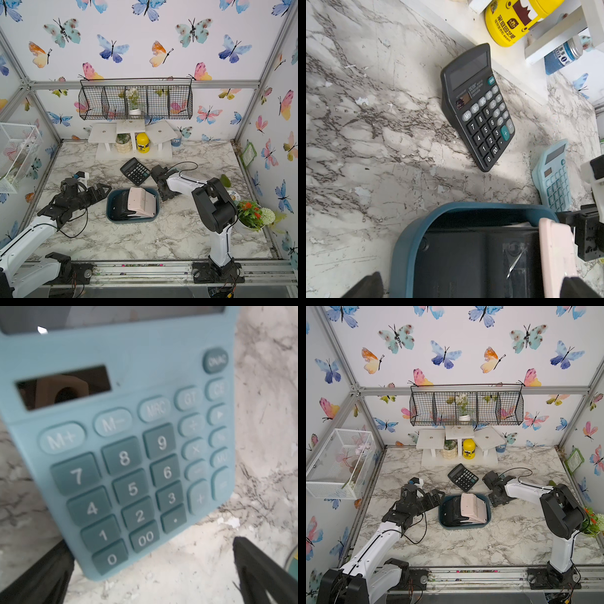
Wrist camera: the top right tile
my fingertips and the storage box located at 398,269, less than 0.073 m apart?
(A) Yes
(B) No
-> (B)
